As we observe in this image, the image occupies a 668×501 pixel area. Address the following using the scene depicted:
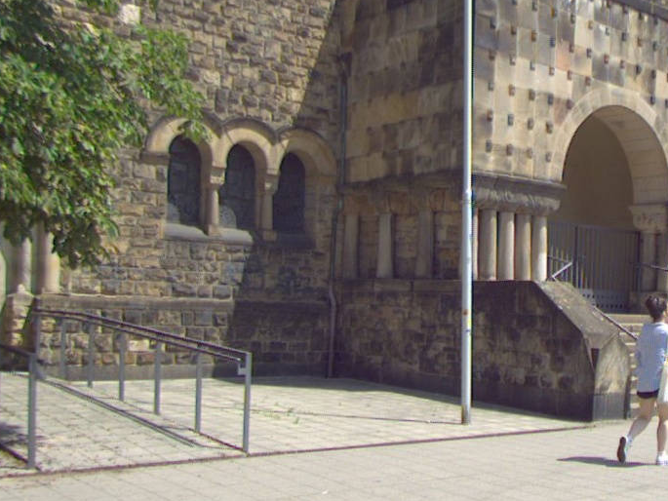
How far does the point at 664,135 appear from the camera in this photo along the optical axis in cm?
1754

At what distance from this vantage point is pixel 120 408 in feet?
36.7

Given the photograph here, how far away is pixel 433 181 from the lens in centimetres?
1549

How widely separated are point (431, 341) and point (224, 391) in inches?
133

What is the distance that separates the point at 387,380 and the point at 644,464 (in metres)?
7.38

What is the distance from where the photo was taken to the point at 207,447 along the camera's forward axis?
30.8 ft

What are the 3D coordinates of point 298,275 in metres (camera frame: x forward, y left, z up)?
(17.24, 0.58, -0.43)

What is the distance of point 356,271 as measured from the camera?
17602 millimetres

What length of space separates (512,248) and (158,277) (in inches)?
222

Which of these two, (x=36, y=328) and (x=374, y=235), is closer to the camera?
(x=36, y=328)

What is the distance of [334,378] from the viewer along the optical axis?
1677 centimetres

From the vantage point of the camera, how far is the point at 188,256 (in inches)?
632

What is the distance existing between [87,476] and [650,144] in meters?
13.1

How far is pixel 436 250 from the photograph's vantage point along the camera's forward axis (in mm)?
15983

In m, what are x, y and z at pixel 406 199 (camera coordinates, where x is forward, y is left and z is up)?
(16.74, -1.28, 0.84)

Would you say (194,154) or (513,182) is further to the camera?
(194,154)

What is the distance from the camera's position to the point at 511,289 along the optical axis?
13.9 m

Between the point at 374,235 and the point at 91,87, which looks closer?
the point at 91,87

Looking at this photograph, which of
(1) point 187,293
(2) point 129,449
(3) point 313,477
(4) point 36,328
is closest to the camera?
(3) point 313,477

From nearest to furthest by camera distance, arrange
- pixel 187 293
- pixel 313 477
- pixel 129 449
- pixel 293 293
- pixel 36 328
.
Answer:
pixel 313 477 < pixel 129 449 < pixel 36 328 < pixel 187 293 < pixel 293 293

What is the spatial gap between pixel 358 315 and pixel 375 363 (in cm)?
93

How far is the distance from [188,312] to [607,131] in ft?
30.9

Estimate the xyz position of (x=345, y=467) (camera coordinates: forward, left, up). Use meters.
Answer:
(8.61, -0.12, -1.87)
